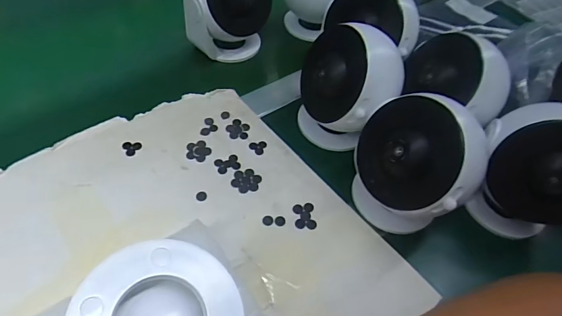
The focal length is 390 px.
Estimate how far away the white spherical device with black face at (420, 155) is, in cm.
35.5
